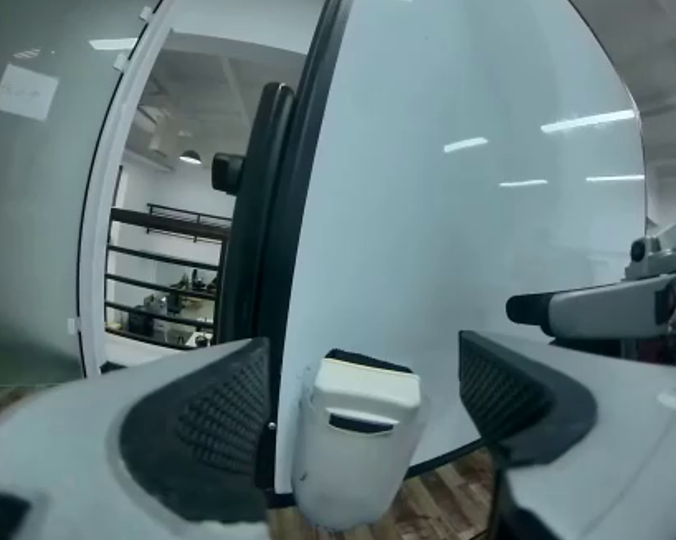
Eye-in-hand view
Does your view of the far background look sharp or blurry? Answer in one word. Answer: Blurry
Depth check: is the eraser at (364, 383) in front of pixel (521, 12) from the camera's point of view? Yes or no? Answer: yes
What's the extra depth of pixel (452, 314) beyond pixel (367, 274) in centimeters? Answer: 3.4
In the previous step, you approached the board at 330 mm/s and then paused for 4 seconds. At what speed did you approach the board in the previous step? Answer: 330 mm/s
From where this photo was taken, how far away is pixel (514, 220) in centimeters? Answer: 21.7
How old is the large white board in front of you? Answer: I can't tell how old the board is from this photo.
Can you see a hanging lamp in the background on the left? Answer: Yes, a hanging lamp is visible in the background on the left.
